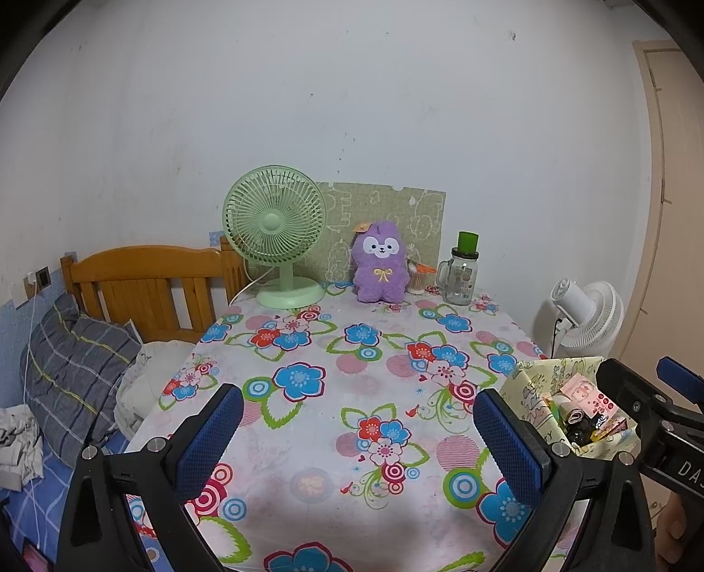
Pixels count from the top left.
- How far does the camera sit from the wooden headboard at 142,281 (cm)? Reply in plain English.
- Looking through the camera, the wooden headboard at 142,281 is about 74.5 cm away.
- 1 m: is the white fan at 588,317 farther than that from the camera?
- No.
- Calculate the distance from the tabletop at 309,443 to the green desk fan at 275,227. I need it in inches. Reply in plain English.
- As the crow flies, the tabletop at 309,443 to the green desk fan at 275,227 is 15.3 in.
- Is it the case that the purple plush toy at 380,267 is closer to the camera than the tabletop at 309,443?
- No.
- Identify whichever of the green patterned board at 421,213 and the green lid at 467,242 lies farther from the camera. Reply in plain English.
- Of the green patterned board at 421,213 and the green lid at 467,242, the one sitting further away is the green patterned board.
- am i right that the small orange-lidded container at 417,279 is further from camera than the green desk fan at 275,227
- Yes.
